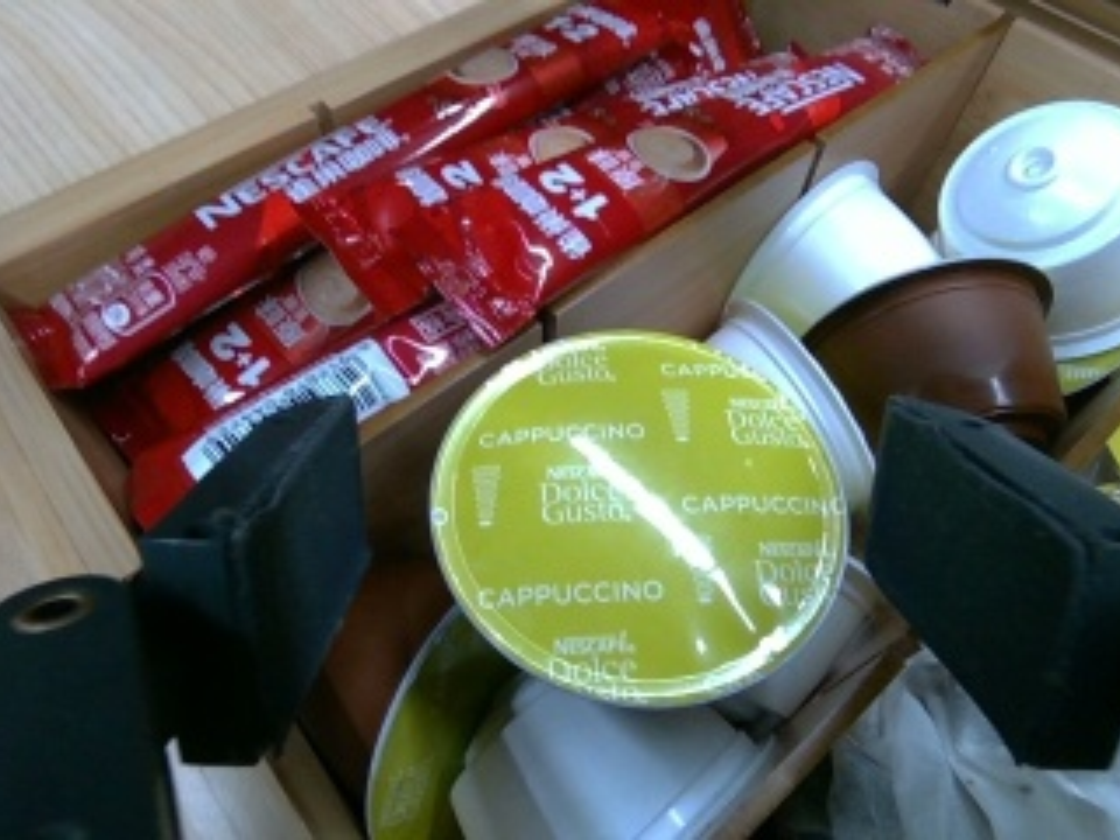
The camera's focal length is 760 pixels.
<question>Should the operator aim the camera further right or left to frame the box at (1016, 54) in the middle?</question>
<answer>right</answer>
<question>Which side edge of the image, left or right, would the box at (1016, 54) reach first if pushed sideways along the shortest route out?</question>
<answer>right</answer>
